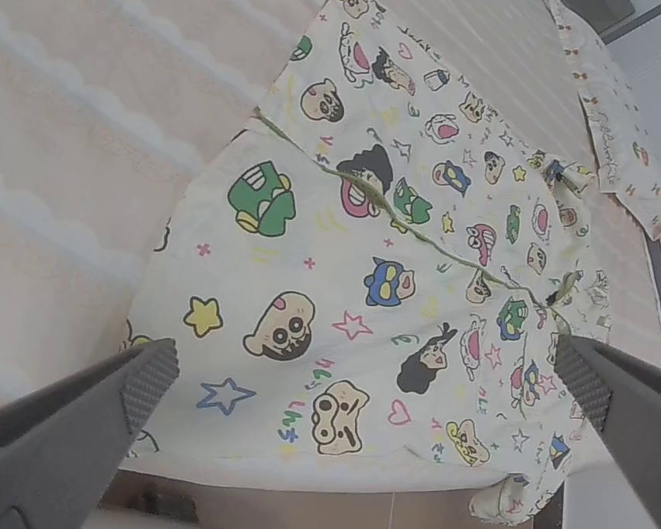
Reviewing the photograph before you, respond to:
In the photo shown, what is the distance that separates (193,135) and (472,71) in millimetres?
441

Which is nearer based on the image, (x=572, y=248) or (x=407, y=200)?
(x=407, y=200)

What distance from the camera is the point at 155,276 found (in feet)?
0.691

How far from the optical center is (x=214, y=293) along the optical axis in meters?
0.228

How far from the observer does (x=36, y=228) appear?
17.9cm

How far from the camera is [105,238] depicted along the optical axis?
20.0cm

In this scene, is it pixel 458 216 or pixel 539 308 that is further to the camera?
pixel 539 308

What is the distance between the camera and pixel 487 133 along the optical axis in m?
0.471

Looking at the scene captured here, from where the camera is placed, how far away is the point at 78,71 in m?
0.199

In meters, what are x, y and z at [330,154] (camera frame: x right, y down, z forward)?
(-0.001, -0.085, 0.304)

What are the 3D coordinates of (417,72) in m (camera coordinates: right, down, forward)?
(0.098, -0.213, 0.409)

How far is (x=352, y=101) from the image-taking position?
33.1 cm

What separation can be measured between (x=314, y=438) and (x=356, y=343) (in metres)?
0.068

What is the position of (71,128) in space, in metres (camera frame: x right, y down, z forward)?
(-0.146, -0.067, 0.194)

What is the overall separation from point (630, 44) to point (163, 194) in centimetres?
173.2

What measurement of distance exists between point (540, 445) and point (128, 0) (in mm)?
534

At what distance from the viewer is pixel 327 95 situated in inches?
12.50

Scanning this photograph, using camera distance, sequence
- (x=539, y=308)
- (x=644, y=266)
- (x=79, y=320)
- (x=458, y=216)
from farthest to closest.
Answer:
(x=644, y=266) → (x=539, y=308) → (x=458, y=216) → (x=79, y=320)

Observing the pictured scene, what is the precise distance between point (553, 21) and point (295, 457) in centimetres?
133.6

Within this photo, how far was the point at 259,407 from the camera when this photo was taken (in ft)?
0.753

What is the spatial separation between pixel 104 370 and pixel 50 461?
25mm

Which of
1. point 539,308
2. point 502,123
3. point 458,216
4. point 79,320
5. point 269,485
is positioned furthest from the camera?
point 502,123
